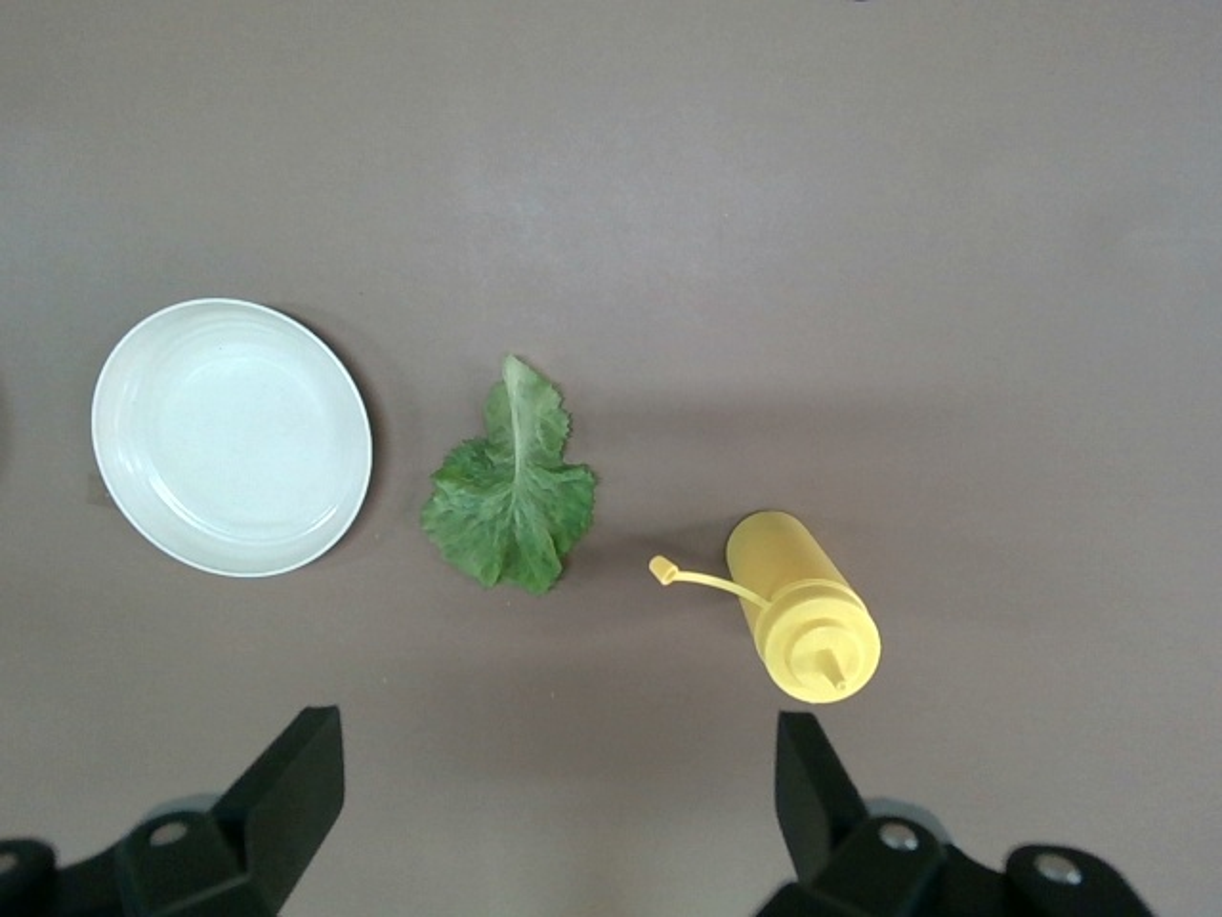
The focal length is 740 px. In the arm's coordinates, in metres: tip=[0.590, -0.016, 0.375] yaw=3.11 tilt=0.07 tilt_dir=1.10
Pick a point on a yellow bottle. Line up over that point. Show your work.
Yellow bottle: at (812, 629)
Going straight down, the gripper lands at: (611, 450)
Error right in the picture ≈ 0.107 m
Error up in the picture ≈ -0.068 m
Picture right, in the arm's axes = (cos(yaw), sin(yaw)) = (cos(3.11), sin(3.11)) = (-1.000, 0.032)
Picture up, in the arm's axes = (-sin(yaw), cos(yaw)) = (-0.032, -1.000)
Move = error right * picture right + error up * picture up = 0.107 * (-1.000, 0.032) + (-0.068) * (-0.032, -1.000) = (-0.105, 0.071) m
New position = tip + move = (0.590, -0.016) + (-0.105, 0.071) = (0.485, 0.055) m
Length of the move = sqrt((-0.105)^2 + 0.071^2) = 0.127 m
Already lined up (within 0.02 m)? 0.127 >= 0.02, so no
